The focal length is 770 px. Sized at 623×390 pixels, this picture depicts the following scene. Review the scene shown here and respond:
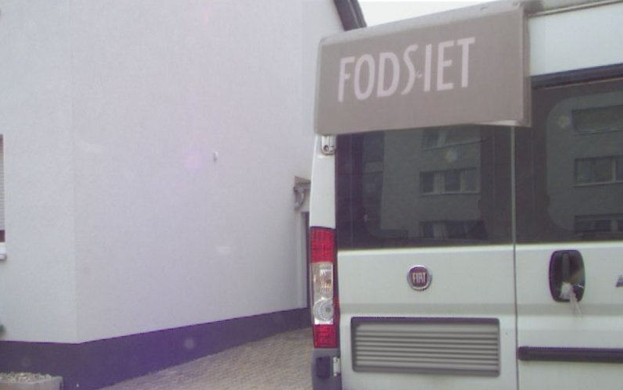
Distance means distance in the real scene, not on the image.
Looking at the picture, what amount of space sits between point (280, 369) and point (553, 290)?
19.6 ft

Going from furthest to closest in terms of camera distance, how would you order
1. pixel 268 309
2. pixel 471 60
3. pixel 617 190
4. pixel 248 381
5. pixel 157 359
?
pixel 268 309 → pixel 157 359 → pixel 248 381 → pixel 471 60 → pixel 617 190

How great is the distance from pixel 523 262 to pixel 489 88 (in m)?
0.80

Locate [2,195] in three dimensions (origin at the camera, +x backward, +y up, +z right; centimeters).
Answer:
(-834, 2, -352)

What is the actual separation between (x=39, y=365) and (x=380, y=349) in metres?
5.11

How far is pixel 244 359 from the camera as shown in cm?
1009

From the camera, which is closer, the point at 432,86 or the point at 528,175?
the point at 528,175

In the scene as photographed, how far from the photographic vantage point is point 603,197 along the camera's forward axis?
3.60 m

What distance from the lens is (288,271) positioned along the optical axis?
1326 cm

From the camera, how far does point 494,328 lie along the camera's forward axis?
3710mm

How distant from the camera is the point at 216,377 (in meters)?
8.78

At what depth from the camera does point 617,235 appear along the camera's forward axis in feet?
11.8

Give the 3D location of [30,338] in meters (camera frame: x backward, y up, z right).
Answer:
(-7.85, -1.48, -3.03)

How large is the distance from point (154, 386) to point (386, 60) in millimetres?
5216

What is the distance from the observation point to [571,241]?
363cm

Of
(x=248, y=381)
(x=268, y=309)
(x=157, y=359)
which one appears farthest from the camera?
(x=268, y=309)

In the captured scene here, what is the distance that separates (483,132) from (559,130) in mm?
317

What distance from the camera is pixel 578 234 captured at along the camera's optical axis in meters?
3.66

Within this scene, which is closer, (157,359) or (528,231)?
(528,231)

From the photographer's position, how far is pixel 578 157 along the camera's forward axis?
364cm

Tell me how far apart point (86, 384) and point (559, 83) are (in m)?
5.71

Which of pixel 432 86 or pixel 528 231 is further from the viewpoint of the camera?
pixel 432 86

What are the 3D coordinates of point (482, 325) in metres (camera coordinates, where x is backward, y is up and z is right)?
(-3.73, -0.59, 0.77)
